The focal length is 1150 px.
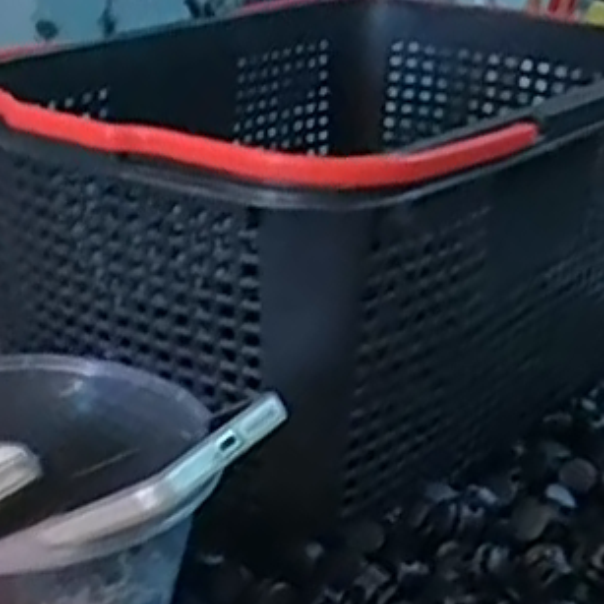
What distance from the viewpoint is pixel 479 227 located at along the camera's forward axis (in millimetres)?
463

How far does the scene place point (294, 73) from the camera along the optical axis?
0.709 m

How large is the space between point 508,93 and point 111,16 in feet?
0.896

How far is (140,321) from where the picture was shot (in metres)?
0.457

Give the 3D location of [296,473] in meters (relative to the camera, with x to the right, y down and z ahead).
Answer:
(-0.002, 0.068, 0.456)

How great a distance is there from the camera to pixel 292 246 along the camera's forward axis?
1.319 ft

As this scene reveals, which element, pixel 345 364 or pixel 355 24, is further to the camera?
pixel 355 24

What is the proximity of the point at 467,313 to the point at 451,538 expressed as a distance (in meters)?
0.095

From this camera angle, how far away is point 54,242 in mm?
476

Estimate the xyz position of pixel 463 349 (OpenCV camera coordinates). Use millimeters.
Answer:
(69, 20, 496)

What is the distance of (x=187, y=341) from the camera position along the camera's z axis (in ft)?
1.466

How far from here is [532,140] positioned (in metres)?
0.452

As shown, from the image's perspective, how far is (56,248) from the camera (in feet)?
1.562

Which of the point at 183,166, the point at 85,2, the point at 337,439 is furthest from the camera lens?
the point at 85,2

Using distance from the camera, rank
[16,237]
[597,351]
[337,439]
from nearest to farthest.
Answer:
[337,439] → [16,237] → [597,351]

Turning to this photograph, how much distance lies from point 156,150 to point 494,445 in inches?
9.10

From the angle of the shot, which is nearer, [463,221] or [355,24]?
[463,221]

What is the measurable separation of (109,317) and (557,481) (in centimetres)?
20.9

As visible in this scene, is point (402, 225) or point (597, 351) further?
point (597, 351)

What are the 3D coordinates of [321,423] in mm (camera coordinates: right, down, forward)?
(8, 47, 444)

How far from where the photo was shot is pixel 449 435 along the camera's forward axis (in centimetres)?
51.1

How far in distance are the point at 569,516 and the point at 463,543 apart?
0.047 meters

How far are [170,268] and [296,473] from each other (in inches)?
3.76
